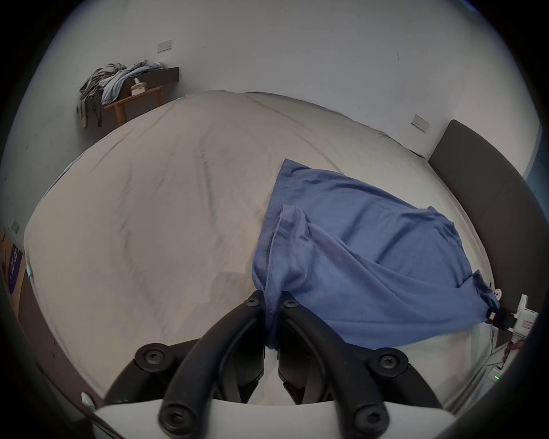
Which is the more faraway one, the point at 244,285 or the point at 248,90?
A. the point at 244,285
B. the point at 248,90
B
Find out if the point at 335,236 is farther than 460 millimeters from the camera
A. Yes
B. No
B
From this vantage point, how far off is the point at 349,226?
A. 246 millimeters
B. 362 millimeters
C. 168 millimeters
A
Is the point at 202,86 nearer to the camera than the point at 162,254, or the other way round?
A. the point at 162,254
B. the point at 202,86
A
Compute the depth of the point at 233,142 in camera coordinates.
A. 393 millimeters
B. 786 millimeters
C. 556 millimeters
D. 1112 millimeters
A
